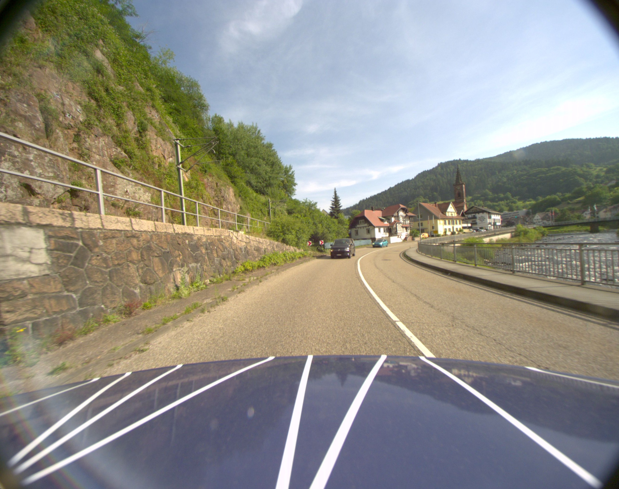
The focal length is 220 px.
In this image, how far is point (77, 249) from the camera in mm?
3957

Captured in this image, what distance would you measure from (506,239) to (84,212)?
102798 millimetres

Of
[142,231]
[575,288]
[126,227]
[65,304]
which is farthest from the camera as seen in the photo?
[575,288]

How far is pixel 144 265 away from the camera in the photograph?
5376 mm

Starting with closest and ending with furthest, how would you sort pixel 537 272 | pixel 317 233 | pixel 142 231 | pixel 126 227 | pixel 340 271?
pixel 126 227 < pixel 142 231 < pixel 537 272 < pixel 340 271 < pixel 317 233

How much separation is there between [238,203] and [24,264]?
30.5m

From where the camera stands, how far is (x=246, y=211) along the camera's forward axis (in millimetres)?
33320

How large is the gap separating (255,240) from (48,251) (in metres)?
10.0

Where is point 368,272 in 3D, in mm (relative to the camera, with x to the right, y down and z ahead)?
(3215, 1447, 12165)

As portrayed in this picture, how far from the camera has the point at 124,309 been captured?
4368 millimetres

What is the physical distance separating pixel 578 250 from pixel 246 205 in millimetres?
36796

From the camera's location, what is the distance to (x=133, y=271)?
504cm

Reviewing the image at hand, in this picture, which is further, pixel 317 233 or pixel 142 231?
pixel 317 233

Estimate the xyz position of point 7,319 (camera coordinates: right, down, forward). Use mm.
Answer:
(-3966, 942, 2844)

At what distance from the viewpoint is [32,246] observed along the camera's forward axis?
3.32m

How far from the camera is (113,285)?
14.7 ft

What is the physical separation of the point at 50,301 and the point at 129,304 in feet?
4.51

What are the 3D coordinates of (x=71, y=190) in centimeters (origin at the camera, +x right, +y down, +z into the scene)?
(-1057, -247, 959)

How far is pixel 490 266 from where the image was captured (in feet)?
32.6

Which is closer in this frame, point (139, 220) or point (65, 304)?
point (65, 304)

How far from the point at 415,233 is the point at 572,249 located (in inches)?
2592

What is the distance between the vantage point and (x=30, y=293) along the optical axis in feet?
10.3

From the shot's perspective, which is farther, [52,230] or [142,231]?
[142,231]
